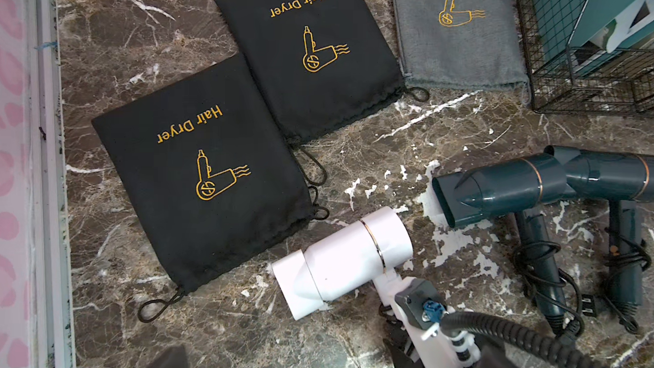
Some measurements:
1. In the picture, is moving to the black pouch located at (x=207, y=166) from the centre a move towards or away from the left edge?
Towards.
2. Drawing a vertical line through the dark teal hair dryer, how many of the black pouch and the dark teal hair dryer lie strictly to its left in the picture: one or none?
One.
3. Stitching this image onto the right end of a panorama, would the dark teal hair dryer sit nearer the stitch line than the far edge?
No.
